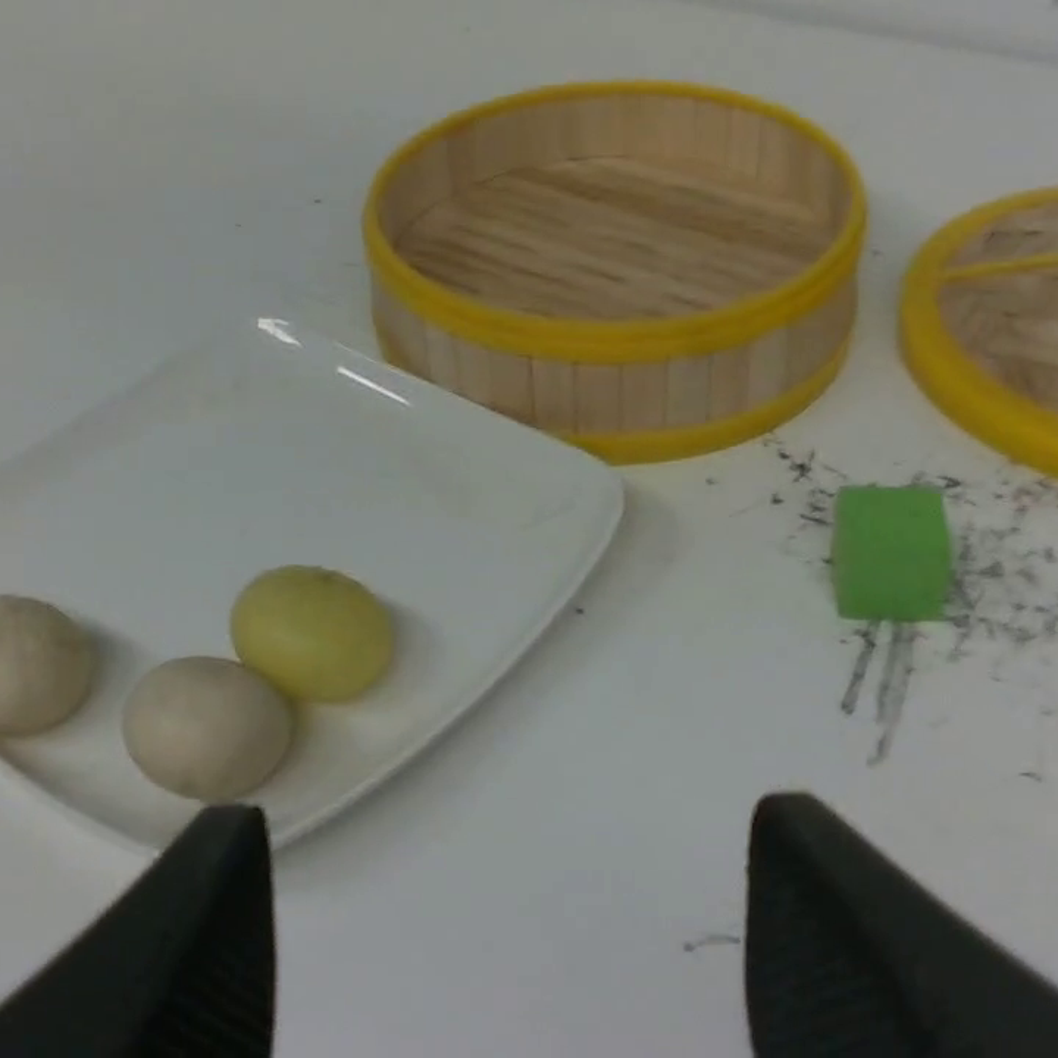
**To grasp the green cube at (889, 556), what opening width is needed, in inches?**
1.5

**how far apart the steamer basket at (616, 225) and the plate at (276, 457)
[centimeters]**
21.1

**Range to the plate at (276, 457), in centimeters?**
56.6

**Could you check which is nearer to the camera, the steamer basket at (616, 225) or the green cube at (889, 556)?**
green cube

